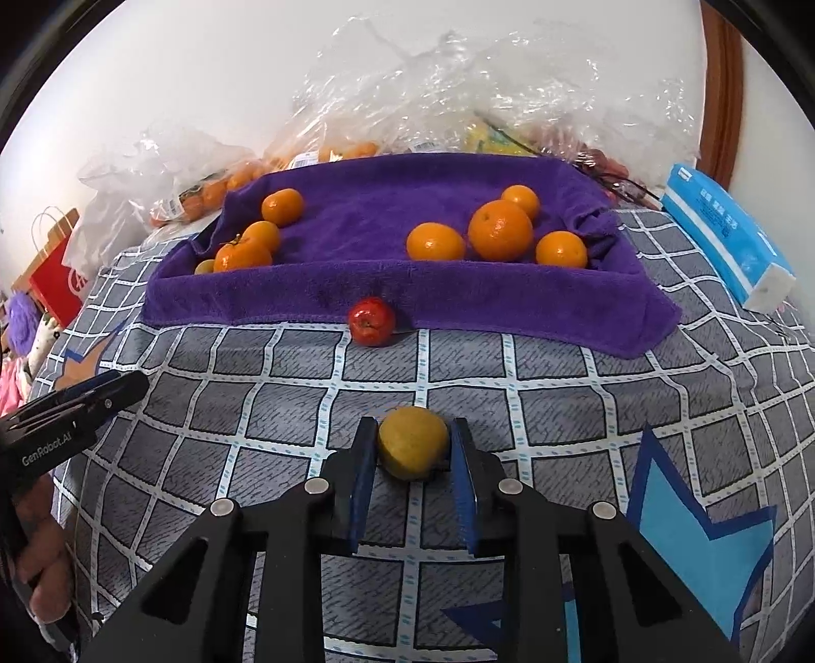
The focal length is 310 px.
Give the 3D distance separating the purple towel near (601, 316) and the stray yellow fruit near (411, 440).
They're about 11.2cm apart.

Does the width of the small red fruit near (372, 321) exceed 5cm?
no

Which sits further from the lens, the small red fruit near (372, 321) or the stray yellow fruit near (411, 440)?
the small red fruit

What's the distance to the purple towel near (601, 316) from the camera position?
Roughly 13.8cm.

